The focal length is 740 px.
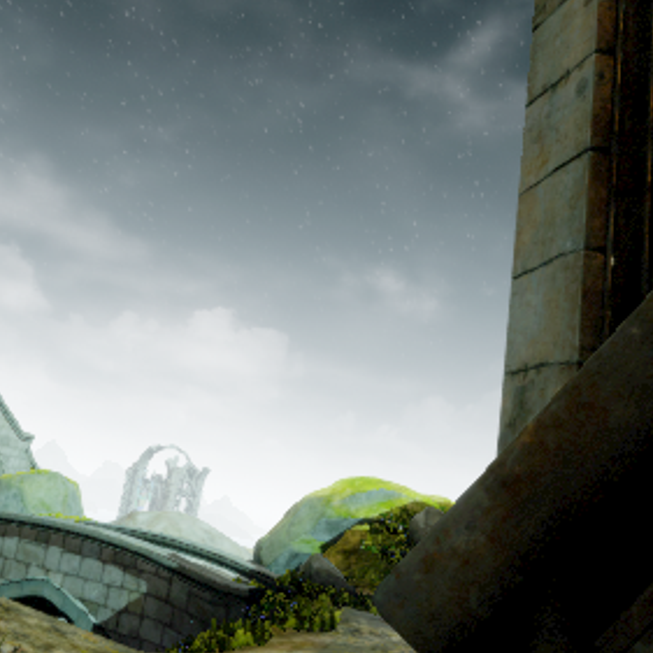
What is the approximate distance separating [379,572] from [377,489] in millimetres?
5680

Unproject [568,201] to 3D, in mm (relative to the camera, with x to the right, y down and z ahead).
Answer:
(895, -477, 2885)

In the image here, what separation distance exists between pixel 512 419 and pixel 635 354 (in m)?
1.93

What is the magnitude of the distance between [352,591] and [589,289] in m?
13.5

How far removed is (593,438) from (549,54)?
266 centimetres

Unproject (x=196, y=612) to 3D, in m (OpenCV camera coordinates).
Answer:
(-2.91, 6.23, 16.20)

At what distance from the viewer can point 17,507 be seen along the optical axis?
25242mm

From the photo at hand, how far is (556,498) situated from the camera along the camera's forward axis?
1021mm

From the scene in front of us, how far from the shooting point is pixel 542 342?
9.32 ft

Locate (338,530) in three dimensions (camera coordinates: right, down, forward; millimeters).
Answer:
(251, 6168, 22807)

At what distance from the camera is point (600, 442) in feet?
3.34

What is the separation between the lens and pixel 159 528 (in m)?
59.4

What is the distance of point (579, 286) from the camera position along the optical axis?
8.86 feet

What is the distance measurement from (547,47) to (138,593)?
648 inches

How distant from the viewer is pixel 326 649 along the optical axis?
11.0 m

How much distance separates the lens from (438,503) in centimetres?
2438

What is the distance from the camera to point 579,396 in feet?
3.44

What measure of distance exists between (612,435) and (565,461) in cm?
7
